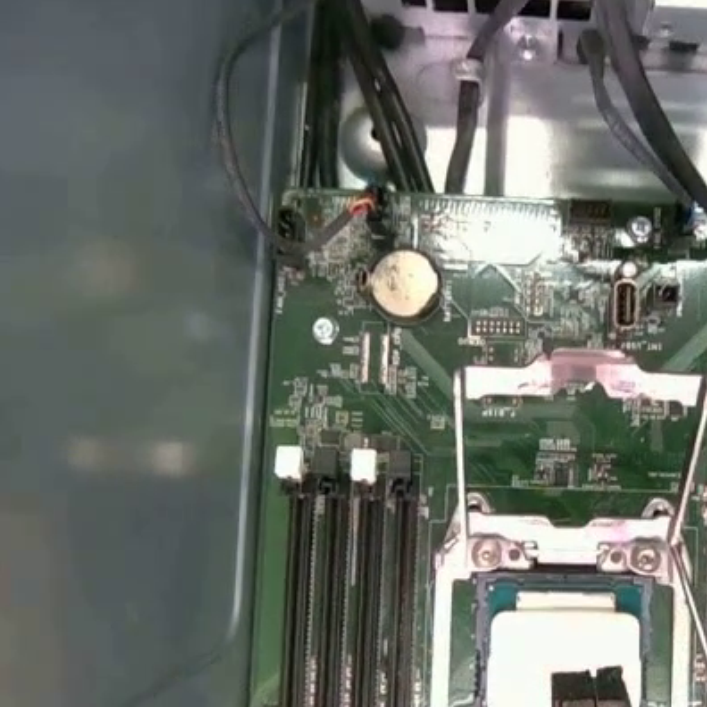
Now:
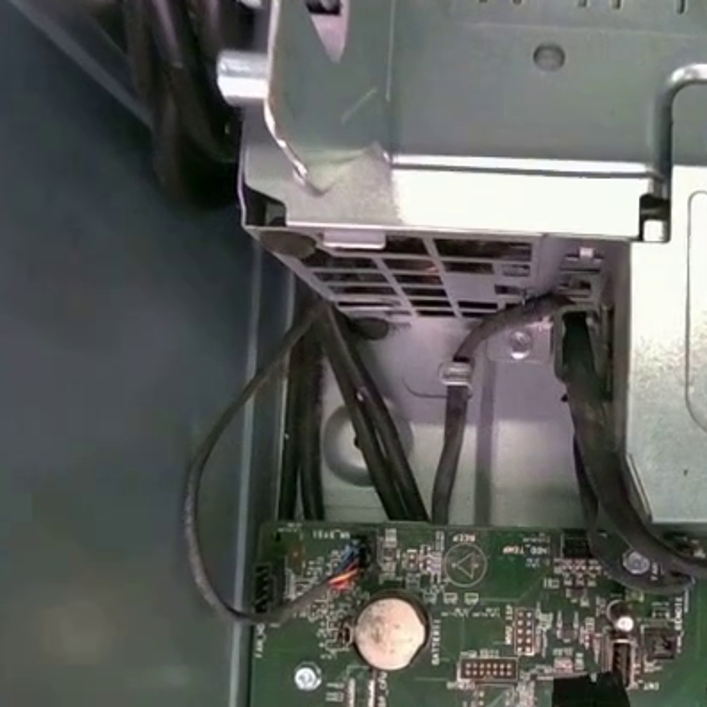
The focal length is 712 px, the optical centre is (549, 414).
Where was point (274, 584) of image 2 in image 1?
[295, 228]
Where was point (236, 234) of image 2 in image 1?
out of view
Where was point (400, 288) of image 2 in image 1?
out of view
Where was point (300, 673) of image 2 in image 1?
[319, 325]
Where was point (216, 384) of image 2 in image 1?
[246, 12]
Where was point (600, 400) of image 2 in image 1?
out of view
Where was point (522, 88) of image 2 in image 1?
out of view
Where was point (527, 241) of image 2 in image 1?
out of view
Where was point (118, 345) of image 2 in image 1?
out of view
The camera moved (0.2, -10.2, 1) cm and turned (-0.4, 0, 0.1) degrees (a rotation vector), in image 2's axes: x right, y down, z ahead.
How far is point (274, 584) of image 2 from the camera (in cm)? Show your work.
In image 1: (295, 228)
Lens distortion: small
Corrected for the turn = (295, 228) rotated by (0.4, 0, -0.1) degrees = (294, 223)
Parallax in y = 223 - 584 = -361 px
Pixels from centre = 223 - 414 = -191 px
Depth = (focal length * move down - pixels from centre * move ahead) / parallax = (712 * (-10.2) - (-191) * 1) / (-361) = (-7262.4 - (-191)) / (-361) = -7071.4 / (-361) = 19.6 cm
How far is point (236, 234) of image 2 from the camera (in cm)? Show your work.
In image 1: out of view, so can't triangulate
Depth: about 18.8 cm
